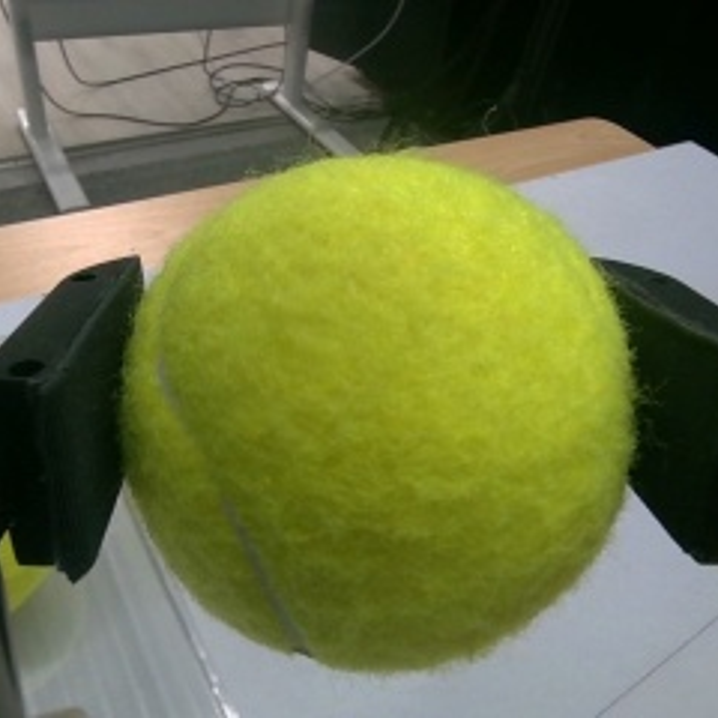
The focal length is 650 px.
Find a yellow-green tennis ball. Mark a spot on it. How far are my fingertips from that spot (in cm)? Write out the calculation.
Where the fingertips would meet: pixel (348, 330), depth ≈ 10.8 cm
Yellow-green tennis ball: pixel (378, 396), depth ≈ 7.2 cm
Forward = object depth - fingertip depth = 7.2 - 10.8 = -3.6 cm
Right of the fingertips ≈ 0.2 cm
Down from the fingertips ≈ 0.9 cm
Total distance = √(forward² + right² + down²) = √((-3.6)² + 0.2² + 0.9²) = 3.7 cm
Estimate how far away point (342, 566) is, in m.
0.075
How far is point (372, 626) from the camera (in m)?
0.078
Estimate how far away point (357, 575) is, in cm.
7.5
